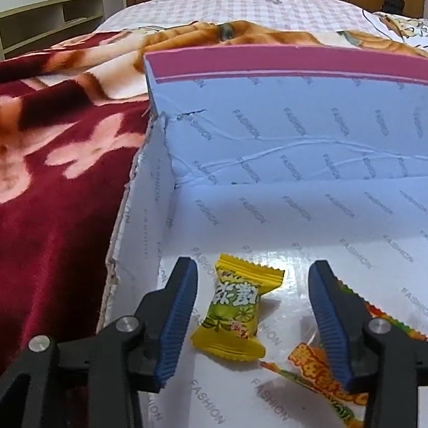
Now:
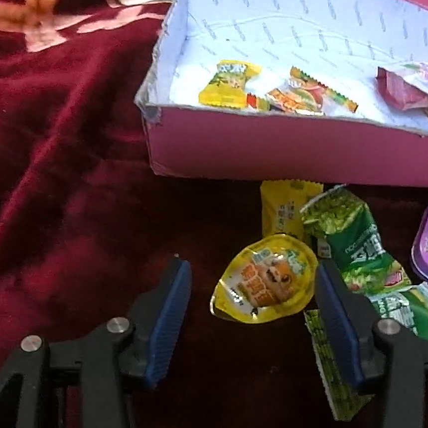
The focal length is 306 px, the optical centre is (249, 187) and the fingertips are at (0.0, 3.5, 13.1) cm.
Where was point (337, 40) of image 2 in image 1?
[389, 161]
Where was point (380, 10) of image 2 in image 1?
out of view
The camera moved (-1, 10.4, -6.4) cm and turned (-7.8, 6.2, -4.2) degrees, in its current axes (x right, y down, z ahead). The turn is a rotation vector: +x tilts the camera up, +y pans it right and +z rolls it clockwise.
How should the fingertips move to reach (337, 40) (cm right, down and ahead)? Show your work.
Same point in image 1: (389, 161)
Lens distortion: too large to triangulate
Estimated depth ≈ 26.0 cm
Right of the camera ≈ 8.4 cm
Down from the camera ≈ -14.2 cm
Offset = (right, down, depth) − fingertips = (8.4, -14.2, 26.0) − (0.0, 3.5, 13.1) = (8.4, -17.7, 12.9) cm
If I closed now, would that point be between the fingertips? no
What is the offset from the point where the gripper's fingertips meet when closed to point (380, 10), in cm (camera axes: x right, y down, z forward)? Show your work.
Same point in image 1: out of view, so can't triangulate
Estimated depth ≈ 22.9 cm
Right of the camera ≈ 12.1 cm
Down from the camera ≈ -16.4 cm
Offset = (right, down, depth) − fingertips = (12.1, -16.4, 22.9) − (0.0, 3.5, 13.1) = (12.1, -19.9, 9.8) cm
If I closed now, would that point be between the fingertips? no
